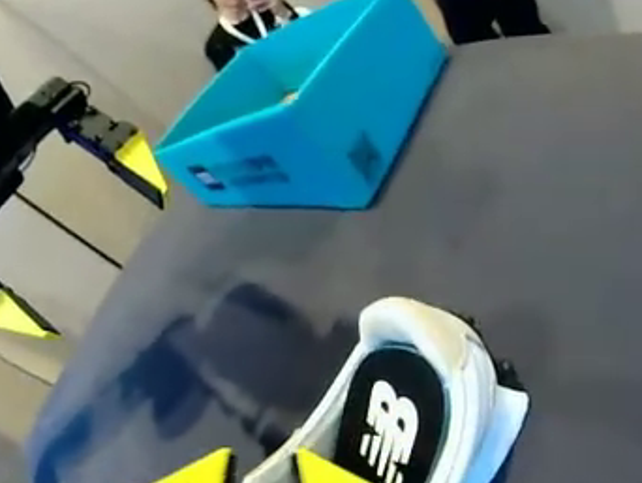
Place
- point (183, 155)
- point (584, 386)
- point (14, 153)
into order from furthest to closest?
point (183, 155) → point (584, 386) → point (14, 153)

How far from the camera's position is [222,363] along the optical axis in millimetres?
399

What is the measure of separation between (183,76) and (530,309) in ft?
5.87

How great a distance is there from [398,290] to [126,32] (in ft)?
5.73

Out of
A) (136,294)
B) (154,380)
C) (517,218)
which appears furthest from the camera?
(136,294)

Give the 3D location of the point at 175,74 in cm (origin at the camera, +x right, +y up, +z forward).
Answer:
(-63.1, 79.4, 162.3)

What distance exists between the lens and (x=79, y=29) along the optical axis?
4.367 feet

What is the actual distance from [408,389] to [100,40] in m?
1.85

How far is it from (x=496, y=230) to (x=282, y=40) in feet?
1.71

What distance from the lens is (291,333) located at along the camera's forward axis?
369mm

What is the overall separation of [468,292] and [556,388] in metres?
0.10

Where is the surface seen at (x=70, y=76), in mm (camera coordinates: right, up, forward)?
(-1022, 764, 1346)

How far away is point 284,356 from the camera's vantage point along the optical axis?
0.36m

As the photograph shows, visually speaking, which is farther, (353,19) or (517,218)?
(353,19)

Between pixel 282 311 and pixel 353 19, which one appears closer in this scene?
pixel 282 311

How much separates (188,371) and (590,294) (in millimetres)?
415

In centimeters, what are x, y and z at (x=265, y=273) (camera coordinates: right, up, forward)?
(-6.4, -3.7, 45.4)

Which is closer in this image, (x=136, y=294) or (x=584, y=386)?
(x=584, y=386)

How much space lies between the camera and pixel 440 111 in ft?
1.48

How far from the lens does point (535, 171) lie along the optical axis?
31.7 centimetres

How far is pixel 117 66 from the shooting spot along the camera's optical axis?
1.48 m

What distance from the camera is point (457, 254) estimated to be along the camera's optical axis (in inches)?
12.45

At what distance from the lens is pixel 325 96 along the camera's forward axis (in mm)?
363
